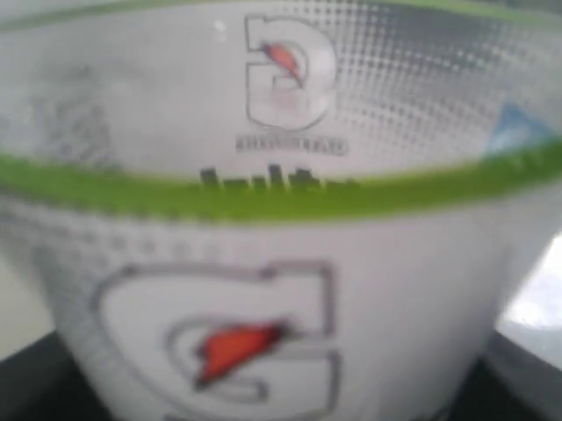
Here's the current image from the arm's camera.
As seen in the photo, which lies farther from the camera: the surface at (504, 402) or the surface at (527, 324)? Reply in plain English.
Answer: I'd go with the surface at (527, 324).
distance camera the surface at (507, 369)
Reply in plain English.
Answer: Around 7.9 centimeters.
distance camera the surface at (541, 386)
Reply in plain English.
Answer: 7.0 centimeters or so.
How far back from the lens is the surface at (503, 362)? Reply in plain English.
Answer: The surface at (503, 362) sits about 8.1 centimeters away.
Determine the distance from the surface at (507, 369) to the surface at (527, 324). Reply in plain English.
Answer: Around 13.0 centimeters.
